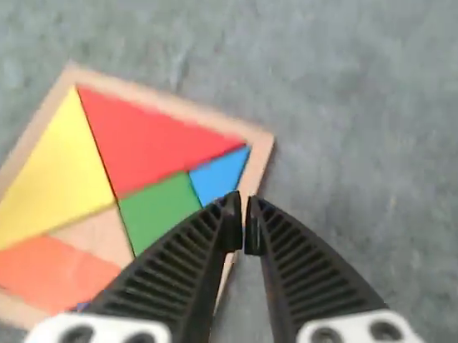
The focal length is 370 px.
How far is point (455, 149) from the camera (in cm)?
21.4
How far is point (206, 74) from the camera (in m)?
0.223
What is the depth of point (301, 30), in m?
0.241
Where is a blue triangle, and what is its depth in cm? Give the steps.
Location: (218, 176)
Endpoints: (194, 189), (245, 162)
Size in the image = √((245 − 194)² + (189 − 162)²) = 58 px
Real size ≈ 2.9 cm
Distance = focal length × real size / size in the image = 370 × 2.9 / 58 = 18.5 cm
